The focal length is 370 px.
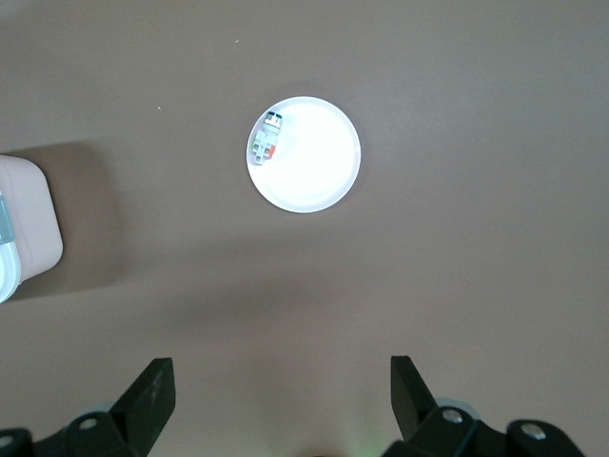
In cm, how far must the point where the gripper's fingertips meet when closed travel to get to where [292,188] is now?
47.2

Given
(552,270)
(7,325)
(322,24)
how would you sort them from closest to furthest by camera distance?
(322,24), (552,270), (7,325)

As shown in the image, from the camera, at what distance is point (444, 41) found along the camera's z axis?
576mm

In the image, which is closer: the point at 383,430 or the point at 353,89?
the point at 353,89

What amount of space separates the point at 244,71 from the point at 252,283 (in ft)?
1.161

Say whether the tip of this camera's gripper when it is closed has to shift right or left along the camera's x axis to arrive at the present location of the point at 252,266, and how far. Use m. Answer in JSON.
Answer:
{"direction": "left", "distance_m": 0.083}

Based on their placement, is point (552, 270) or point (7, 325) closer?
point (552, 270)

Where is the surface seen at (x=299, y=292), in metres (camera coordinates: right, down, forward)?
(-0.013, 0.110, 0.646)

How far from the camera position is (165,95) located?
605 mm

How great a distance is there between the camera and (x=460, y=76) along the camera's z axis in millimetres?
584

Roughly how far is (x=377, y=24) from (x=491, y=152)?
27.6cm

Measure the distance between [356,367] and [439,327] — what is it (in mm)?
164

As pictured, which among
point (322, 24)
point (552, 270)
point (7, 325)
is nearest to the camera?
point (322, 24)

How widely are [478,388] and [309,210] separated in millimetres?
444

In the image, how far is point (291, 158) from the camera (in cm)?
61.1

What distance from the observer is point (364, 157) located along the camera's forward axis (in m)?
0.608

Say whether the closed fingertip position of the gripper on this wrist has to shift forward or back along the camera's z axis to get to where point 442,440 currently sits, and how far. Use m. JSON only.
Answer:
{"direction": "back", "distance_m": 0.070}

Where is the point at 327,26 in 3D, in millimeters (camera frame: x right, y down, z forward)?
(33, -323, 580)

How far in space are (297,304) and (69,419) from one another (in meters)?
0.499

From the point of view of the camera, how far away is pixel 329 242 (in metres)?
0.631

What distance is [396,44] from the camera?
0.580 meters

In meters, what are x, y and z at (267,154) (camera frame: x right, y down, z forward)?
(-0.062, -0.119, 0.584)

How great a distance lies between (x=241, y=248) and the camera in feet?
2.095

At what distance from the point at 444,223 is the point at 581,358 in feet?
1.146

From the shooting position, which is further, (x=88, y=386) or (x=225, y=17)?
(x=88, y=386)

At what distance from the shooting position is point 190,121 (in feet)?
2.001

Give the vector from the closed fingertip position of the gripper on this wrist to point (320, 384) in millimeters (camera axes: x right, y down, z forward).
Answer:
(35, 222, 506)
